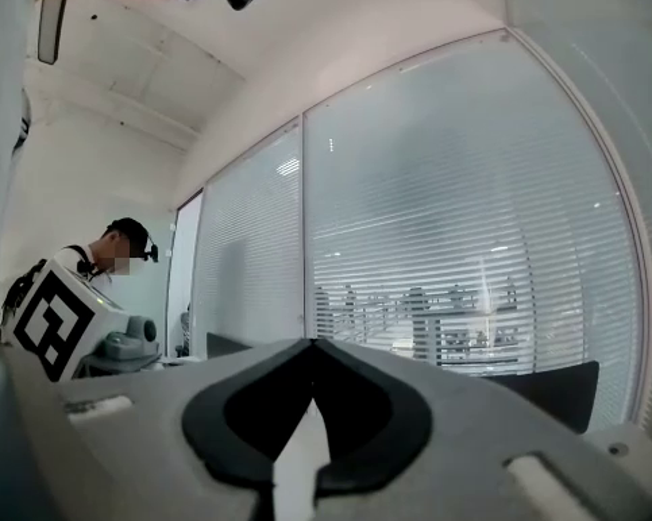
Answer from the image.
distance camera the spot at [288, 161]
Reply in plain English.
Measured from the camera, the spot at [288, 161] is 1.038m away.
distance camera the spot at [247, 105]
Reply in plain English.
Measured from the camera, the spot at [247, 105] is 1.457m away.
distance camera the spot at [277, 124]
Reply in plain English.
Measured from the camera, the spot at [277, 124] is 1.149m away.
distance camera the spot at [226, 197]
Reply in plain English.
Measured from the camera, the spot at [226, 197] is 1.361m away.
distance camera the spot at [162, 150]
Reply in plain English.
Measured from the camera, the spot at [162, 150] is 2.090m away.
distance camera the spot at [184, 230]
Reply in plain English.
Measured from the camera, the spot at [184, 230] is 1.954m away.
